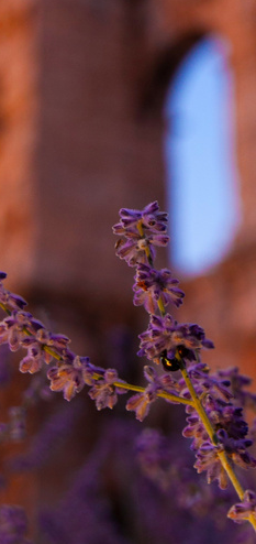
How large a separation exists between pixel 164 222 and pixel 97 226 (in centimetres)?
1089

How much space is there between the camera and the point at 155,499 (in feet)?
17.9

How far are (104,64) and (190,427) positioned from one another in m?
12.2

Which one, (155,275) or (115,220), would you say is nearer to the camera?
(155,275)

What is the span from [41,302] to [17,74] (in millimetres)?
3216

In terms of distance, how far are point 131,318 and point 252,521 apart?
10618mm

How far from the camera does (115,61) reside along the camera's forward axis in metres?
13.9

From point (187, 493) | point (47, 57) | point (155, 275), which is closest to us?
point (155, 275)

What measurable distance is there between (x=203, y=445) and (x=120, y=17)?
12688 mm

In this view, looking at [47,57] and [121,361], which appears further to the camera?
[47,57]

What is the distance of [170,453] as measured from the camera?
358cm

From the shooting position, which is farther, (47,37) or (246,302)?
(47,37)

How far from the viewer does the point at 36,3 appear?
44.5 ft

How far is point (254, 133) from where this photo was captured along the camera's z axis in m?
12.0

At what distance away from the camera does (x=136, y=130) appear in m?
13.7

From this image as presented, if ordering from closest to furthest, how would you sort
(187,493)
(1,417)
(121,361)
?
(187,493) < (121,361) < (1,417)

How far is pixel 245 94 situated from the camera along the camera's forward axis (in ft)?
40.1

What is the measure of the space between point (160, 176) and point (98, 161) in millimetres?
832

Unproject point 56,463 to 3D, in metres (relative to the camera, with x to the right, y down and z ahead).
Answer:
(-0.70, 1.86, 11.52)

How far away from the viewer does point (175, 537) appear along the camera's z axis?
5.12 meters

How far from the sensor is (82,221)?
1275 cm

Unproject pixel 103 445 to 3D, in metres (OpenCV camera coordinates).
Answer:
(-0.12, 0.84, 5.73)

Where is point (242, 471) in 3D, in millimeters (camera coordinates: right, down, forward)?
(448, 777, 4564)
